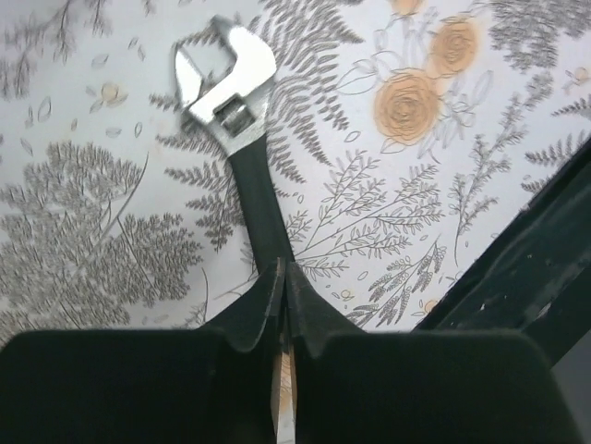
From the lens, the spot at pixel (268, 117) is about 19.5 cm away.
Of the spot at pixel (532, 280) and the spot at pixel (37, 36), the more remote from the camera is the spot at pixel (532, 280).
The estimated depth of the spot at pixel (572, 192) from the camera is 25.2 cm.
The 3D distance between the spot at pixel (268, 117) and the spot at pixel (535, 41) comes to 16.3 cm.
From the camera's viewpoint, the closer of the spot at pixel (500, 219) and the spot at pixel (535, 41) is the spot at pixel (535, 41).
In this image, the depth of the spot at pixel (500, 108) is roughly 21.8 cm.
